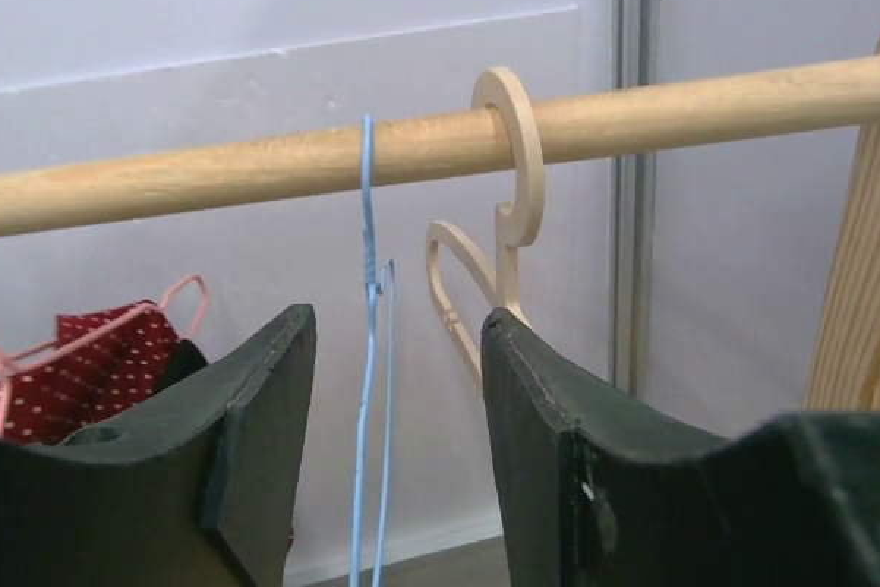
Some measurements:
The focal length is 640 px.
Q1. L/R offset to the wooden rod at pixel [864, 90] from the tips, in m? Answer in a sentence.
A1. Centering the tool tip on the wooden rod at pixel [864, 90] calls for a sideways translation of 0.190 meters to the right.

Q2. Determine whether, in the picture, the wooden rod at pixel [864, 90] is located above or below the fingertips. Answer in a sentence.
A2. In the picture, the wooden rod at pixel [864, 90] is above the fingertips.

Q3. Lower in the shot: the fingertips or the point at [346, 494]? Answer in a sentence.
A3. In the shot, the point at [346, 494] appears lower than the fingertips.

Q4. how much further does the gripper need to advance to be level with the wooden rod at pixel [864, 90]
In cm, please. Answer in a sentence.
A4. Along the tool axis, the wooden rod at pixel [864, 90] sits beyond the tool tip by 12.9 centimeters.

